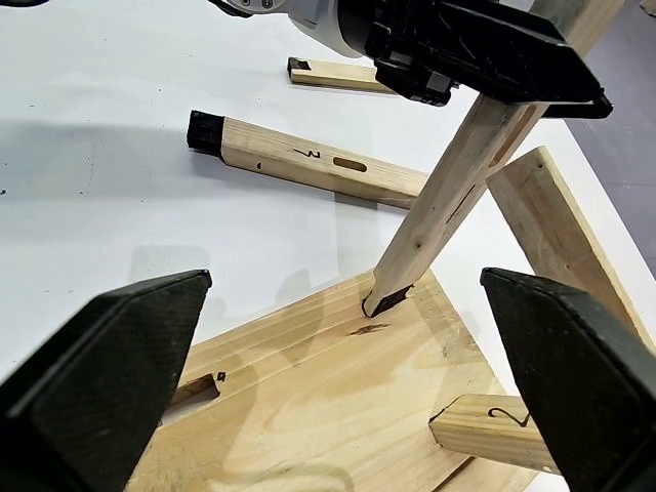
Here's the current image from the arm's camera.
Input: depth of the surface at (141, 134)
Use centimeters.
Output: About 26.1 centimeters.
Input: From this vantage point, how far off is the surface at (183, 189), in centimeters?
Output: I'd say 25.0 centimeters.
Input: Need to know if the surface at (21, 308) is further from the camera than the surface at (30, 65). Reply YES or NO.
Output: NO
Input: Guess how far the surface at (337, 252) is from the lens. Use centimeters.
Output: Estimated at 26.5 centimeters.
Input: Estimate how far from the lens the surface at (320, 233) is. Use centimeters.
Output: Estimated at 26.8 centimeters.
Input: Under 10 centimeters from the camera, the surface at (152, 283)? Reply YES or NO.
Output: YES
